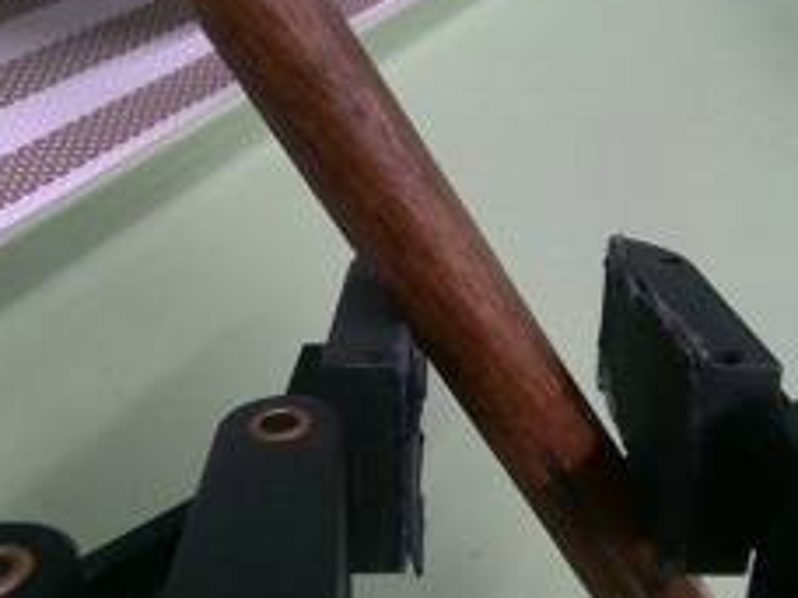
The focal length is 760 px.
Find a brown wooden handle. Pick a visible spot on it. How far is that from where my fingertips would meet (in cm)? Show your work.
Where the fingertips would meet: pixel (517, 298), depth ≈ 11.2 cm
Brown wooden handle: pixel (292, 50), depth ≈ 7.6 cm
Ahead = object depth - fingertip depth = 7.6 - 11.2 = -3.6 cm
Right of the fingertips ≈ -2.6 cm
Down from the fingertips ≈ -2.7 cm
Total distance = √(ahead² + right² + down²) = √((-3.6)² + (-2.6)² + (-2.7)²) = 5.2 cm
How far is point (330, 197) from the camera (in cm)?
8.0
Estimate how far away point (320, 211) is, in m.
0.174
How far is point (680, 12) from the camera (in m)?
0.280
